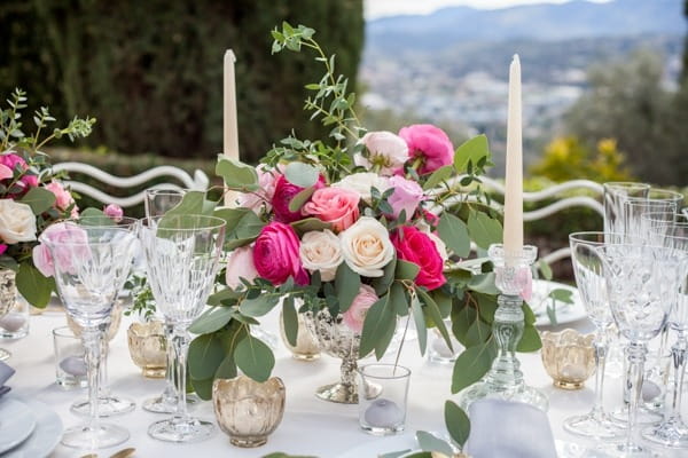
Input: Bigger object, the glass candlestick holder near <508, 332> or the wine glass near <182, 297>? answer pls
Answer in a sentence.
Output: Judging true size, the larger of the glass candlestick holder near <508, 332> and the wine glass near <182, 297> is the wine glass.
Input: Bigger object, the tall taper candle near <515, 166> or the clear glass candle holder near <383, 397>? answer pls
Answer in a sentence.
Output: Judging true size, the larger of the tall taper candle near <515, 166> and the clear glass candle holder near <383, 397> is the tall taper candle.
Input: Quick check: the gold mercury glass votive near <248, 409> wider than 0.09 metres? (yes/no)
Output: no
